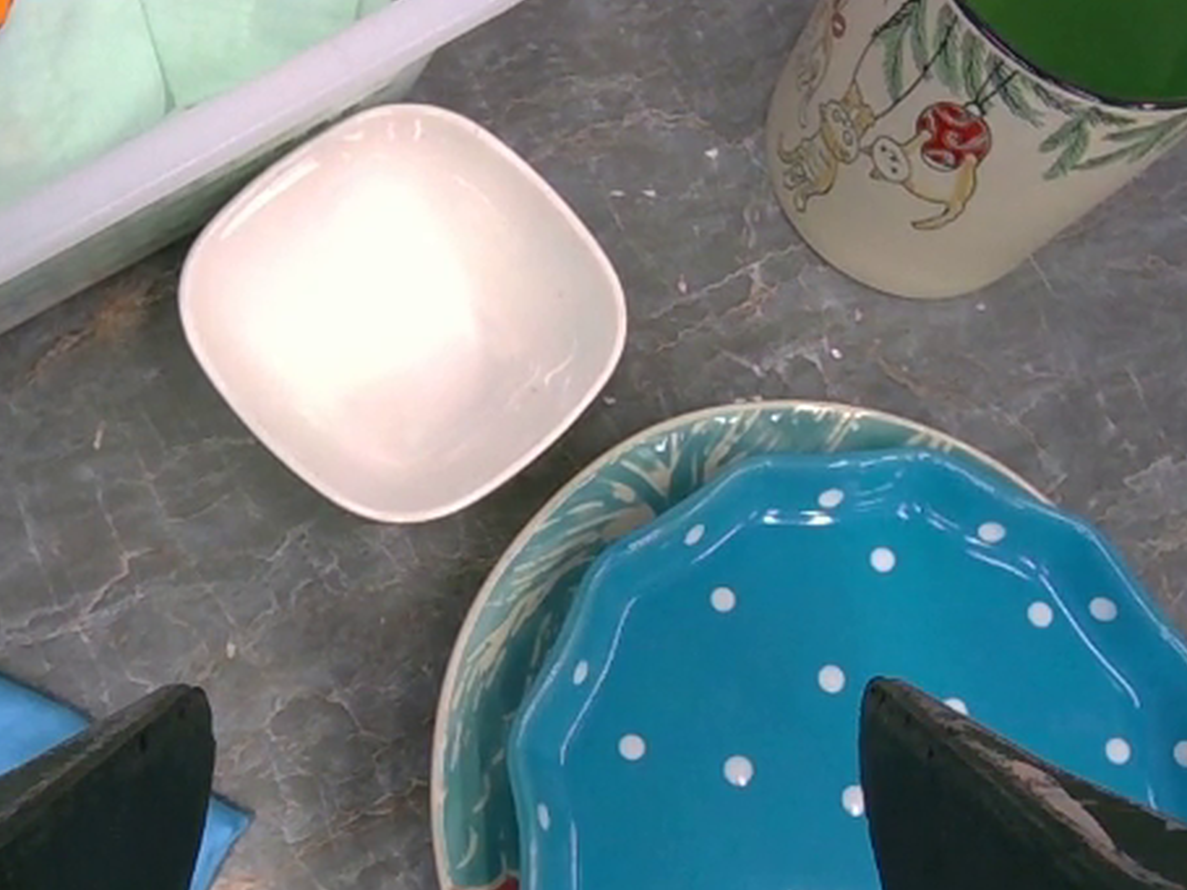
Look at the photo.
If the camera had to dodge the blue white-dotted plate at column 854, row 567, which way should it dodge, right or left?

left

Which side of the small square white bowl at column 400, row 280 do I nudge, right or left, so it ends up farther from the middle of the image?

right

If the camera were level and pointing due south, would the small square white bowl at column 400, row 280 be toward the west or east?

east

